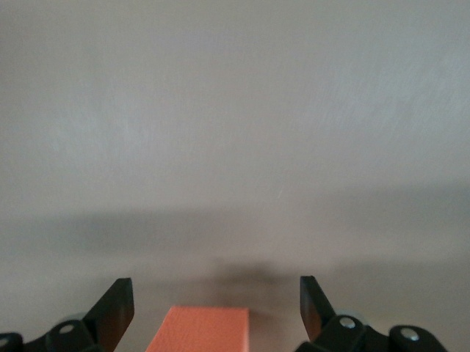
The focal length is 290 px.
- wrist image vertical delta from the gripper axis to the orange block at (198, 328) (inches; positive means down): 1.9
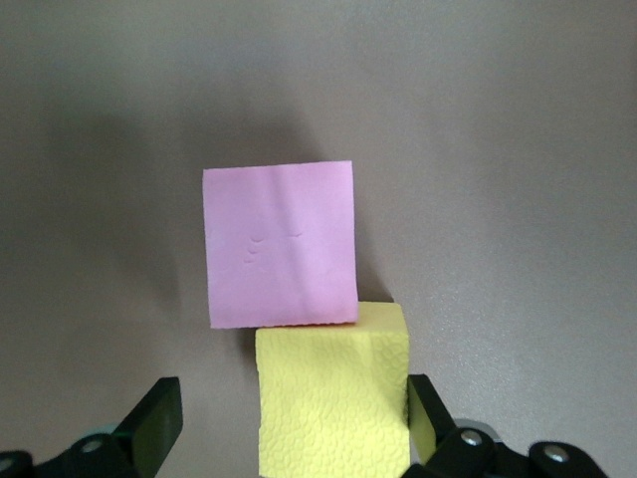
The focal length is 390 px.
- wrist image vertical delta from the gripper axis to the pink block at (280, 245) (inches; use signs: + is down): -2.3
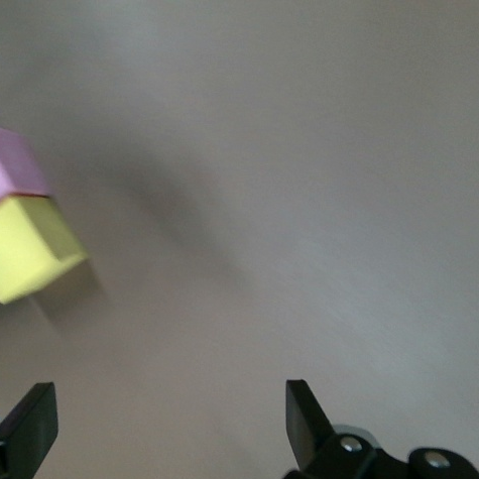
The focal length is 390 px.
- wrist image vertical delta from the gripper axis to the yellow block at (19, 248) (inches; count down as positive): -1.6
